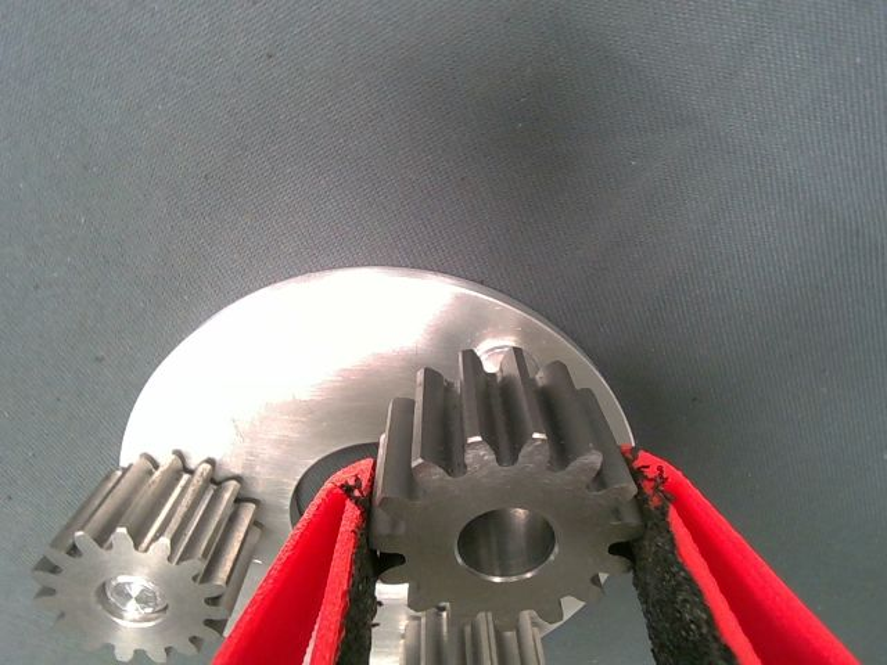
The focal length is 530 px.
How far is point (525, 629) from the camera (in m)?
0.141
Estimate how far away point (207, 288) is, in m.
0.123
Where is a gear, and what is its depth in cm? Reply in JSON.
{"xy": [503, 498], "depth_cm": 7.6}
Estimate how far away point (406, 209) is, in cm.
11.8
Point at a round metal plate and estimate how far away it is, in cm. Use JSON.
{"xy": [287, 380], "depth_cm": 12.5}
